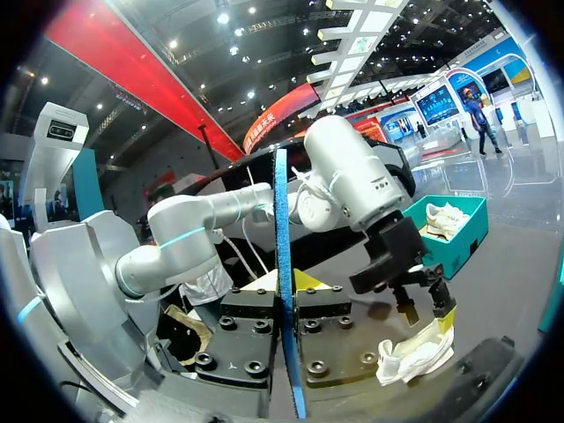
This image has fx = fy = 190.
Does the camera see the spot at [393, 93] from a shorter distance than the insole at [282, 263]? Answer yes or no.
no

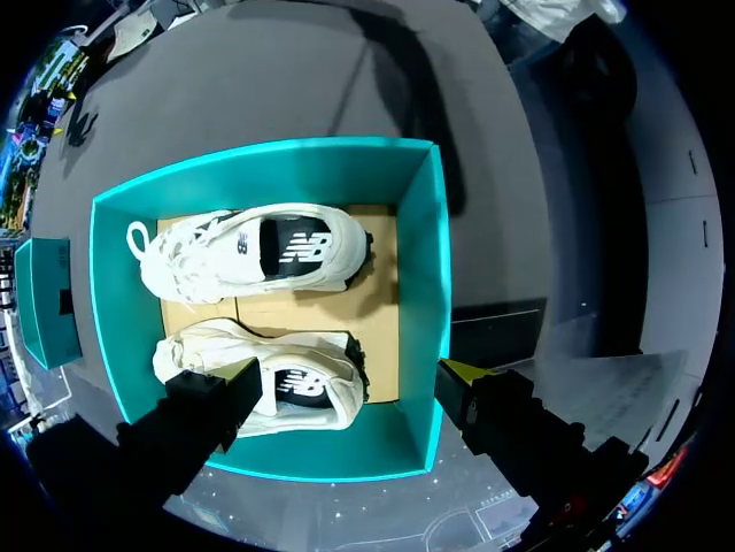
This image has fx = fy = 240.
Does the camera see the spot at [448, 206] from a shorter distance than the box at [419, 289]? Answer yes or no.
no

